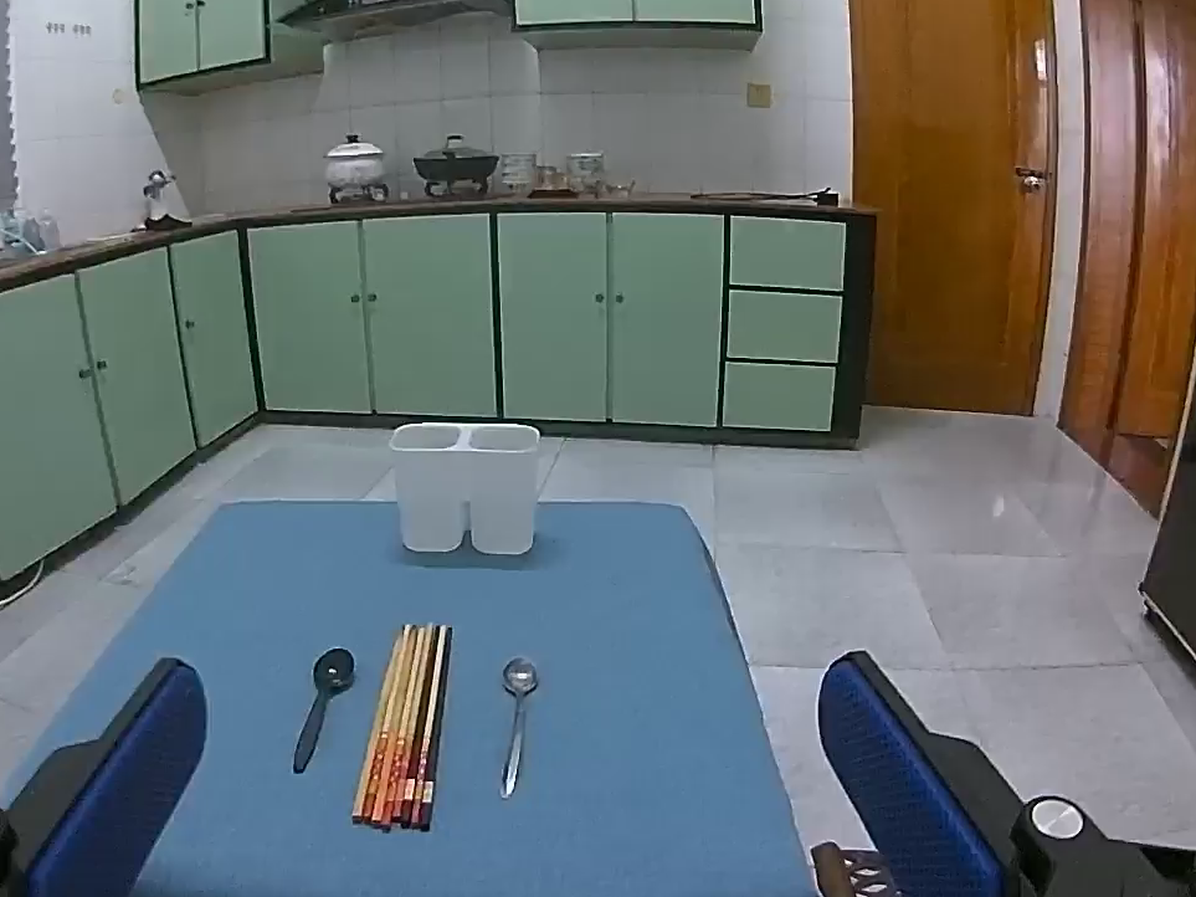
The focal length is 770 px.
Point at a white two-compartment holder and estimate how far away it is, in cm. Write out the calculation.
Position in the image: (466, 488)
Edges: (394, 488), (538, 490)
Size in pixels = √((538 - 394)² + (490 - 488)²) = 144 px
Real size ≈ 15.0 cm
Distance from the camera = focal length · real size / size in pixels = 770 · 15.0 / 144 = 80.2 cm
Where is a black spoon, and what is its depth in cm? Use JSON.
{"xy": [321, 706], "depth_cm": 57.0}
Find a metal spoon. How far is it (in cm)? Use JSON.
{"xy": [516, 718], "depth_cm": 56.8}
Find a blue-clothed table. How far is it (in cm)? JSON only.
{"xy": [612, 591], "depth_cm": 73.6}
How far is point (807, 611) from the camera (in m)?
1.544
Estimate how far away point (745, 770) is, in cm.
49.9
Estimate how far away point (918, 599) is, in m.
1.548
